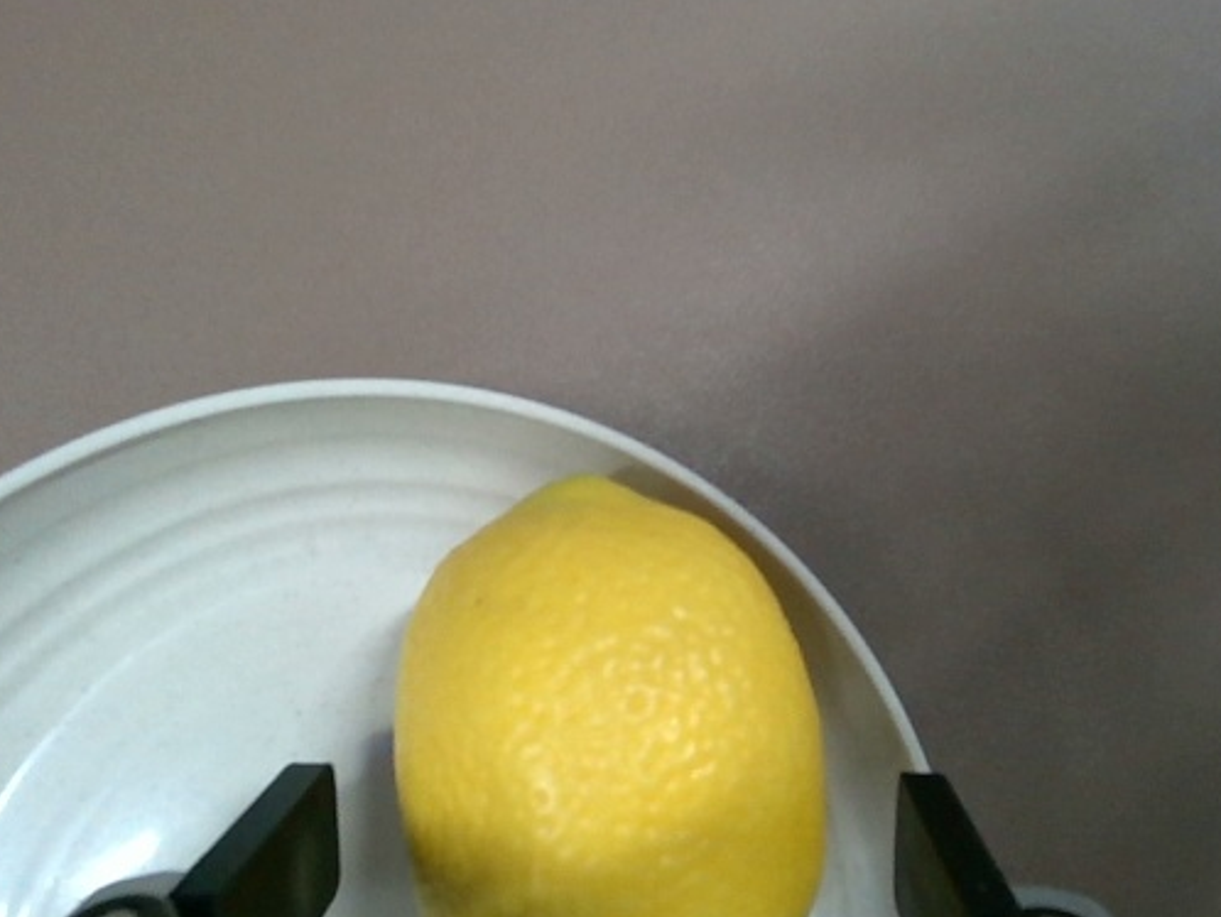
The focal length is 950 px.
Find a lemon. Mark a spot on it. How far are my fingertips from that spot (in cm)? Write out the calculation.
Where the fingertips would meet: at (617, 818), depth ~ 16.4 cm
Lemon: at (611, 731), depth ~ 12.2 cm
Ahead = object depth - fingertip depth = 12.2 - 16.4 = -4.2 cm
Right of the fingertips ~ 0.2 cm
Down from the fingertips ~ -2.7 cm
Total distance = sqrt(ahead**2 + right**2 + down**2) = sqrt((-4.2)**2 + 0.2**2 + (-2.7)**2) = 5.0 cm
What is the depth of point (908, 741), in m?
0.166
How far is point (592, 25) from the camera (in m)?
0.215
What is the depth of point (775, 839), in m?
0.127
